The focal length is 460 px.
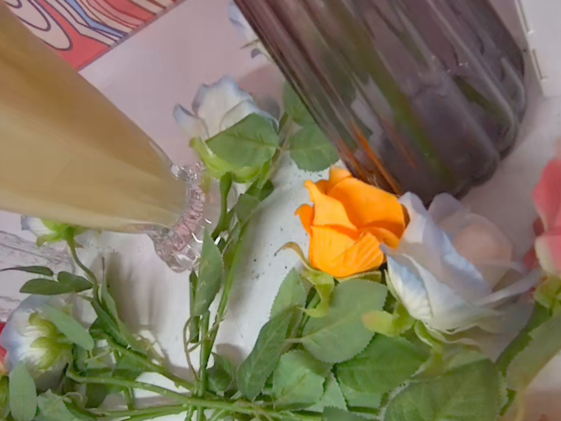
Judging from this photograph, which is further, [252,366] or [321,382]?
[252,366]

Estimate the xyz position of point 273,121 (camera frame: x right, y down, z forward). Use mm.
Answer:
(-5, -55, 329)

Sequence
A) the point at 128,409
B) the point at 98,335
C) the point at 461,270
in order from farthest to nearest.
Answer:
1. the point at 98,335
2. the point at 128,409
3. the point at 461,270

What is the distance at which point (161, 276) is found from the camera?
1.353ft

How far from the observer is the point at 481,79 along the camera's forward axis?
0.702ft

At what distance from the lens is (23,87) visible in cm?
25.2

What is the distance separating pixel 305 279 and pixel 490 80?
148 millimetres

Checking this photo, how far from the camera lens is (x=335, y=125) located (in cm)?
22.4

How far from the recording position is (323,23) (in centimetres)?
18.3

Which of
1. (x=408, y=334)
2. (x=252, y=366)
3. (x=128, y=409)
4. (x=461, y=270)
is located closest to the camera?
(x=461, y=270)

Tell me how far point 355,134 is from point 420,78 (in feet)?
0.119

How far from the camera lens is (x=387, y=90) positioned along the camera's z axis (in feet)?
0.676

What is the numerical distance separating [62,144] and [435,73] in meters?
0.204

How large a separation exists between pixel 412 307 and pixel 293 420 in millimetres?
99

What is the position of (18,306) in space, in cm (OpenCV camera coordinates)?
(-25.5, 9.0, 44.0)

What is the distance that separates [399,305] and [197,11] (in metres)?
0.403

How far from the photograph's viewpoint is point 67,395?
385 millimetres

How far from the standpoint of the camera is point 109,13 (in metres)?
0.621

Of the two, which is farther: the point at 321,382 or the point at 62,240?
the point at 62,240

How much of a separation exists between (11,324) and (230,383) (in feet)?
0.860

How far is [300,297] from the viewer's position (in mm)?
290

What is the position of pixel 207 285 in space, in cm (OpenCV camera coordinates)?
(-5.0, 4.9, 30.9)

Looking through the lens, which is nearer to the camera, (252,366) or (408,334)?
(408,334)
